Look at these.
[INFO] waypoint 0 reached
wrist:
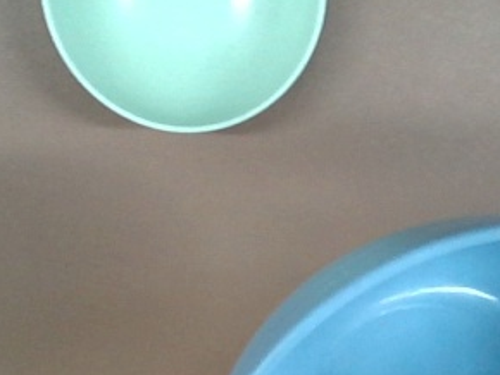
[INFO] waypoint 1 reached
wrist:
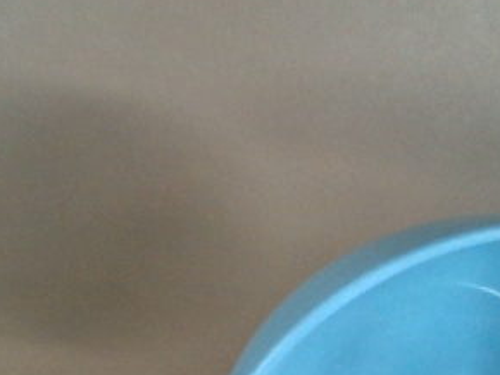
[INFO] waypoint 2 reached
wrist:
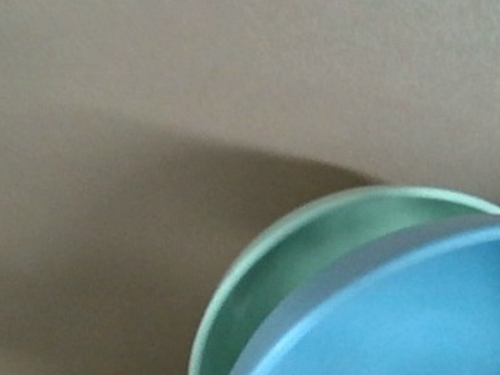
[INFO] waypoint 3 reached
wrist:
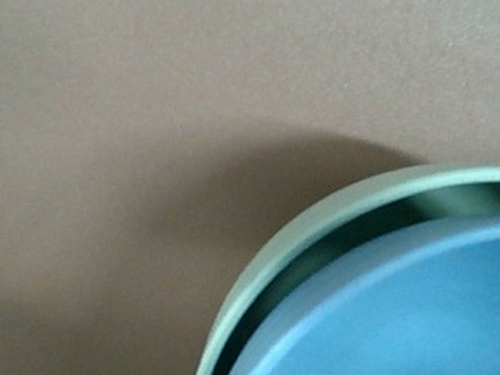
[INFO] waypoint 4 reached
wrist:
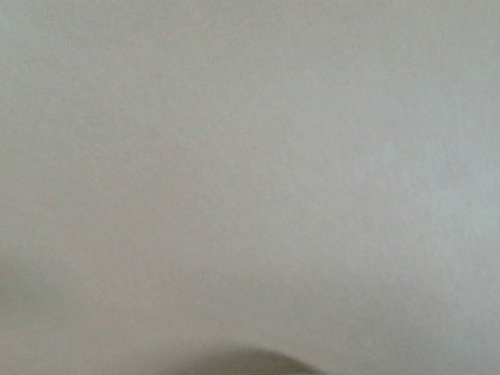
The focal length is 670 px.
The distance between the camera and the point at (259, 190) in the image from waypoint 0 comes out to 405 millimetres.
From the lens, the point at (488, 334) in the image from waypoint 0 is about 181 millimetres away.
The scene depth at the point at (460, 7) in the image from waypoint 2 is 244 millimetres.
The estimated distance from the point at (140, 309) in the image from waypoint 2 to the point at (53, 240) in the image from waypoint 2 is 43 millimetres.
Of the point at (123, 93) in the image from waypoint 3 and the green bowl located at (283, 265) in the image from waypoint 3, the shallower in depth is the green bowl located at (283, 265) in the image from waypoint 3.
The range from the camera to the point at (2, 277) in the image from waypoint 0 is 392 millimetres.
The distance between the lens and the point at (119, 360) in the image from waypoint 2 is 263 millimetres.
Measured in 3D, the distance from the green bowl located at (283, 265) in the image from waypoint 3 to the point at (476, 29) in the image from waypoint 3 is 92 millimetres.
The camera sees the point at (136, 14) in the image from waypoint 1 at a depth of 336 millimetres.
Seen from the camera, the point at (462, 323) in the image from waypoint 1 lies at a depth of 180 millimetres.
